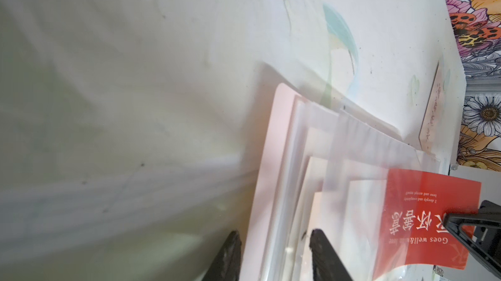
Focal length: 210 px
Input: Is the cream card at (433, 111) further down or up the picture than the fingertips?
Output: In the picture, the cream card at (433, 111) appears further up.
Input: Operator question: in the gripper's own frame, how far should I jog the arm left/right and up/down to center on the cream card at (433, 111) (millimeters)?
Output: It's 261 mm right and 56 mm down.
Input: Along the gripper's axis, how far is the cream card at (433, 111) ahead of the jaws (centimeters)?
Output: 26.6 cm.
